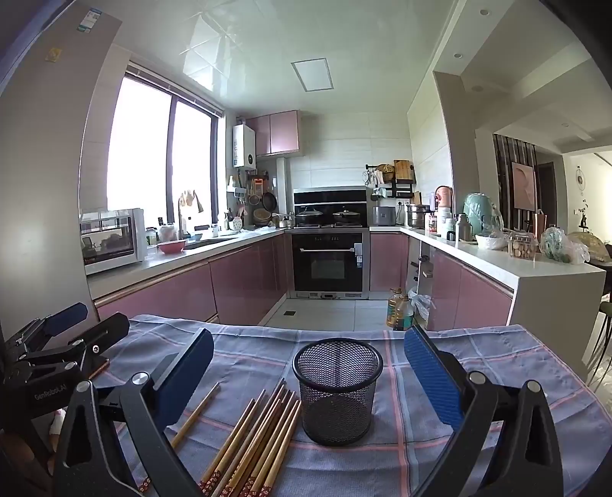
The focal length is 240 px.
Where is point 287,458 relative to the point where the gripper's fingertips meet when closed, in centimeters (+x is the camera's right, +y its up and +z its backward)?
(-2.2, -16.6, -5.3)

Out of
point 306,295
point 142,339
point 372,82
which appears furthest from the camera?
point 306,295

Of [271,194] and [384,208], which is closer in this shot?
[384,208]

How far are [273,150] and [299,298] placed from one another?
5.991 feet

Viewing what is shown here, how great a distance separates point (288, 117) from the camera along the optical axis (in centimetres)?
250.3

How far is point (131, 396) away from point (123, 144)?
5.989 ft

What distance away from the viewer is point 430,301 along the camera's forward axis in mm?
1351

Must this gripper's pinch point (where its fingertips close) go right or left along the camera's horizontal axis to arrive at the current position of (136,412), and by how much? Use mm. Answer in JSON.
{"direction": "left", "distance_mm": 53}

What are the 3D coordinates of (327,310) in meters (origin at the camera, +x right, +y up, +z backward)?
(0.209, -0.460, -2.320)

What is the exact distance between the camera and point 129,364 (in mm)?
312

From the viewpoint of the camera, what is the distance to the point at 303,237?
8.216ft

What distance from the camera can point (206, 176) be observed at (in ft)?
7.320

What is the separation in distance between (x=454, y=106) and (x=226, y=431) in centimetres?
225.8

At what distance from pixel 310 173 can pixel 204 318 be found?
2.357m

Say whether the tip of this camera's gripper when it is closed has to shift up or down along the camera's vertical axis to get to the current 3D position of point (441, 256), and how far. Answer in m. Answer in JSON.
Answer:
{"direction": "up", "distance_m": 0.080}

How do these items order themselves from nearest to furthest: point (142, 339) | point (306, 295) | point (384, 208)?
point (142, 339) → point (384, 208) → point (306, 295)

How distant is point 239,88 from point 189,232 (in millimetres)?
1539

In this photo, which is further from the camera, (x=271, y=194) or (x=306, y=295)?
(x=271, y=194)

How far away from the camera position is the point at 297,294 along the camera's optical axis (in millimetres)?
2664

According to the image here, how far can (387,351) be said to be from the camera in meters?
0.364

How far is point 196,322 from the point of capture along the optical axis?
50.6 cm

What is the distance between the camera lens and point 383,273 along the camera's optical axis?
7.953 ft

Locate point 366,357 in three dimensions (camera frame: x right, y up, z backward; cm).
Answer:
(6.3, -9.8, -23.0)

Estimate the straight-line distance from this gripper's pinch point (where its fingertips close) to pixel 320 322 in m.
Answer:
1.999

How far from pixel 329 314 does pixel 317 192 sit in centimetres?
148.1

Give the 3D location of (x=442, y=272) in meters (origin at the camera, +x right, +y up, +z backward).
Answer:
(0.731, -0.040, -1.121)

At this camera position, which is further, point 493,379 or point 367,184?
point 367,184
